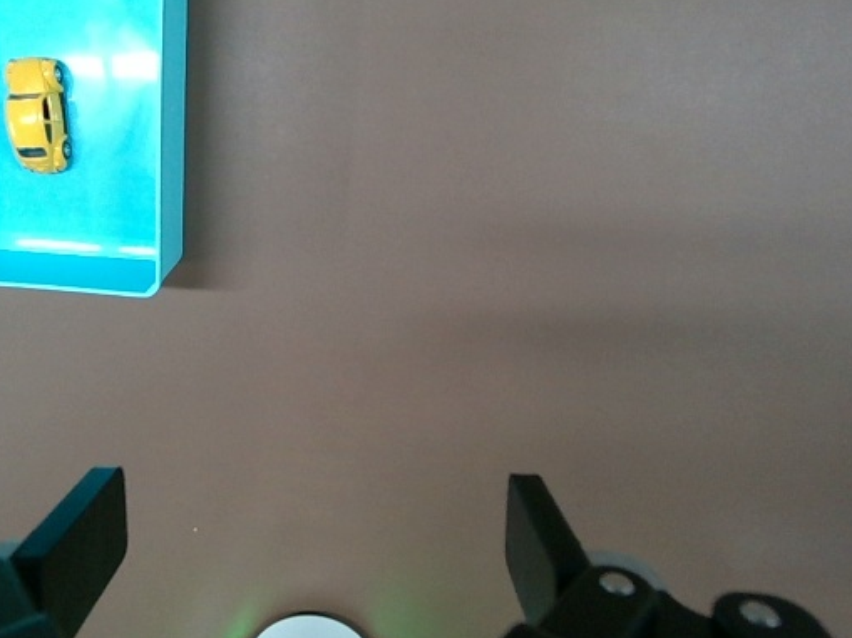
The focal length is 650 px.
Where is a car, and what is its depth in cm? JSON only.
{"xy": [37, 111], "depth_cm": 58.7}
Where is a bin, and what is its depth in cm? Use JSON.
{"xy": [173, 91], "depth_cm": 56.9}
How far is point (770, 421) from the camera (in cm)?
66.9
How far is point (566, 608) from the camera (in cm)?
10.0
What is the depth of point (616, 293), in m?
0.65
